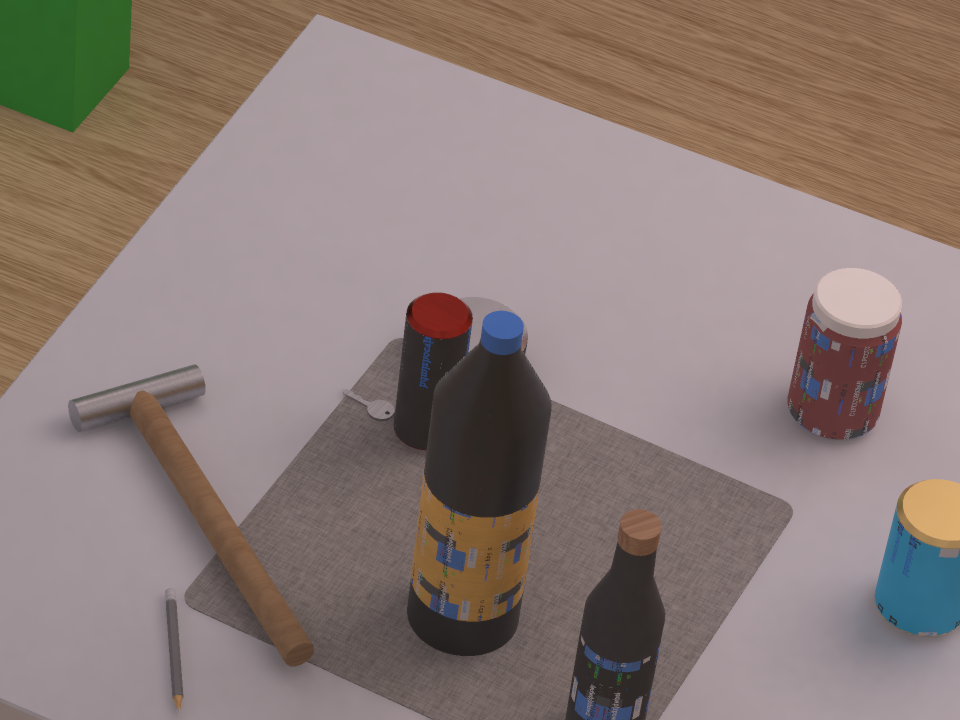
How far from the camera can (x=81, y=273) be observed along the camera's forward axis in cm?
415.6

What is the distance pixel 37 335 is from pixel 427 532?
1331 millimetres

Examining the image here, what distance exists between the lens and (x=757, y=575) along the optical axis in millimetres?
2992

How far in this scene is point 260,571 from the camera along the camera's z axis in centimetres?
290.7

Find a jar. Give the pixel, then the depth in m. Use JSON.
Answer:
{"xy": [845, 353], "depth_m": 3.038}

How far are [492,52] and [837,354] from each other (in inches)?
60.40

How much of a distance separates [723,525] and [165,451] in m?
0.453

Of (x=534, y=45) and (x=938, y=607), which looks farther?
(x=534, y=45)

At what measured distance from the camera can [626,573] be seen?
8.894ft

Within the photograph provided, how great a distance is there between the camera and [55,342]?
3106 millimetres

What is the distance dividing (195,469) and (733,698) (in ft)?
1.522

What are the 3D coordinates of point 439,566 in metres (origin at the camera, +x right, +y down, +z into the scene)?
(-0.031, 0.156, 2.840)

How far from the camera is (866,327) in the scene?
302.3 centimetres

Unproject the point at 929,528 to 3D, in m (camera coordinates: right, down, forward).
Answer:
(0.347, 0.130, 2.894)

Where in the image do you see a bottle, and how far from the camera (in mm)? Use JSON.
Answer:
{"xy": [621, 630], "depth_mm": 2734}

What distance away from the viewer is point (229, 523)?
2.941 metres

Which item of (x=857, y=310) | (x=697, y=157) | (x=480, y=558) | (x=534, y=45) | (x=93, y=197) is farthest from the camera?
(x=534, y=45)

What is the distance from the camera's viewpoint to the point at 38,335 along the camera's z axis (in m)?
4.079

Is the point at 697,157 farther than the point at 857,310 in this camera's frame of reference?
Yes
